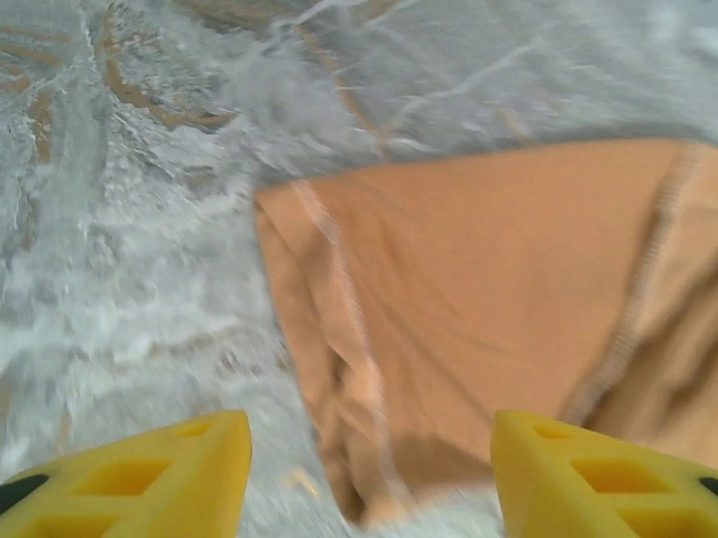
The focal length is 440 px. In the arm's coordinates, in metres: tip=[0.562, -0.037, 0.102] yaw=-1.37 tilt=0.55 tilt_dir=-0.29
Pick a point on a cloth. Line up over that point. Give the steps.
Cloth: at (450, 291)
Where the gripper would land: (314, 368)
Offset right in the picture ~ 0.057 m
Offset up in the picture ~ 0.028 m
Picture right, in the arm's axes = (cos(yaw), sin(yaw)) = (cos(-1.37), sin(-1.37)) = (0.199, -0.980)
Picture up, in the arm's axes = (-sin(yaw), cos(yaw)) = (0.980, 0.199)
Move = offset right * picture right + offset up * picture up = 0.057 * (0.199, -0.980) + 0.028 * (0.980, 0.199) = (0.039, -0.050) m
New position = tip + move = (0.562, -0.037) + (0.039, -0.050) = (0.601, -0.087) m
Length of the move = sqrt(0.039**2 + (-0.050)**2) = 0.063 m
Lined up before the move (within 0.02 m)? 0.063 >= 0.02, so no
